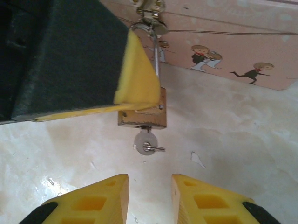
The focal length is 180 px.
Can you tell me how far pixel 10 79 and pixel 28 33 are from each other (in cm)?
1.8

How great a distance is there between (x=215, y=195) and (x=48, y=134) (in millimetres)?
166

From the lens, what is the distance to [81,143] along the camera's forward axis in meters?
0.17

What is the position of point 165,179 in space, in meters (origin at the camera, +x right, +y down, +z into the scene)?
(0.014, 0.055, 0.154)

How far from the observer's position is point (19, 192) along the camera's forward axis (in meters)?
0.17

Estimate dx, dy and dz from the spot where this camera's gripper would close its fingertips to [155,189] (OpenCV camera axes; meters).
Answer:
(0.005, 0.028, 0.060)

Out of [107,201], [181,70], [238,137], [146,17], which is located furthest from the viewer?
[181,70]

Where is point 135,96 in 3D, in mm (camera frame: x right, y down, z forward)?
(-6, -8, 83)

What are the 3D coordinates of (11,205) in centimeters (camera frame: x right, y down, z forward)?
(-12.5, 8.4, 16.5)

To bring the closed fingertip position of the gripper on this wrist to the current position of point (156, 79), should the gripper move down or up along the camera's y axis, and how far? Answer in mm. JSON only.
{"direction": "up", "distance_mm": 55}

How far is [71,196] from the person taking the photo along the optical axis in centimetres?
6.9

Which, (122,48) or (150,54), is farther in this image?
(150,54)

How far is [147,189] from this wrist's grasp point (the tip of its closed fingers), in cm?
6.7

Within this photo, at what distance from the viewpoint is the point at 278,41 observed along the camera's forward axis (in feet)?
0.35

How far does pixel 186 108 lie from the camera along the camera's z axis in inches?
6.61

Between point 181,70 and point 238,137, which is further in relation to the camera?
point 181,70

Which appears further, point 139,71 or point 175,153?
point 175,153

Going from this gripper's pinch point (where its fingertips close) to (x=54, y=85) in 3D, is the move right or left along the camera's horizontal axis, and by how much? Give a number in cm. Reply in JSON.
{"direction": "left", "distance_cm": 3.4}

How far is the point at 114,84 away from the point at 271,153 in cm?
14.2

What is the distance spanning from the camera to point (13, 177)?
0.17 m

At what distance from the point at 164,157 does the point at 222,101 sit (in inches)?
2.87

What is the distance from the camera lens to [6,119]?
62 millimetres

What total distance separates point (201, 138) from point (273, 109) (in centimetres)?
6.7

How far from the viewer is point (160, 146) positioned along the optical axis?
16.2 centimetres

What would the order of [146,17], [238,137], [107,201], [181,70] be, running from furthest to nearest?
[181,70] > [238,137] > [146,17] > [107,201]

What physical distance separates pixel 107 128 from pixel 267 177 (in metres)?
0.14

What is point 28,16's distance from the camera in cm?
6.6
